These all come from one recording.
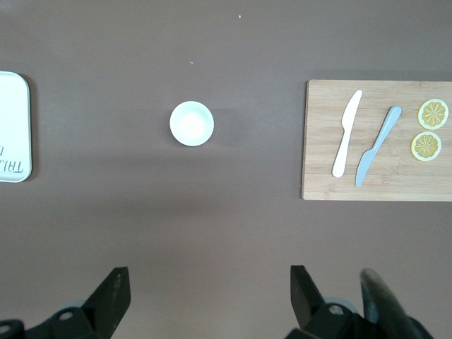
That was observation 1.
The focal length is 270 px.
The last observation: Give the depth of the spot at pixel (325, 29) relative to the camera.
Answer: The distance between the lens and the spot at pixel (325, 29) is 20.6 inches.
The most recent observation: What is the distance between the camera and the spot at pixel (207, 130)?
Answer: The distance from the camera to the spot at pixel (207, 130) is 18.8 inches.
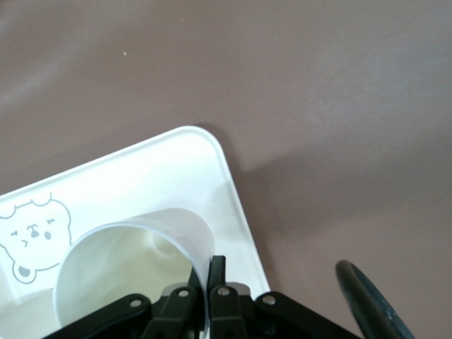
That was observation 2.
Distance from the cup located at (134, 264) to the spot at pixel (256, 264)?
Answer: A string stretched from the spot at pixel (256, 264) to the cup located at (134, 264) would measure 4.7 inches.
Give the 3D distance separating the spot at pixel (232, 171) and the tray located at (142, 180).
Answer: Measured point to point, the spot at pixel (232, 171) and the tray located at (142, 180) are 3.6 inches apart.
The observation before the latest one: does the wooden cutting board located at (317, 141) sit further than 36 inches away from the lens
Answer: Nope.
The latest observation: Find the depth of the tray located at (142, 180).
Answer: Measured from the camera, the tray located at (142, 180) is 10.8 inches away.
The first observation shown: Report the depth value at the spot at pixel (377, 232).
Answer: The estimated depth of the spot at pixel (377, 232) from the camera is 22.7 inches.
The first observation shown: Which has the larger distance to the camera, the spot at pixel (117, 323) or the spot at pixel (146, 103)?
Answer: For the spot at pixel (117, 323) versus the spot at pixel (146, 103), the deeper object is the spot at pixel (146, 103).
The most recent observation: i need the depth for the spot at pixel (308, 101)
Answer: The camera sees the spot at pixel (308, 101) at a depth of 9.5 inches.
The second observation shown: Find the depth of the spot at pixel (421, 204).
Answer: The depth of the spot at pixel (421, 204) is 9.2 inches.
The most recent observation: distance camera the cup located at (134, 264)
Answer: The camera is separated from the cup located at (134, 264) by 7.6 inches.
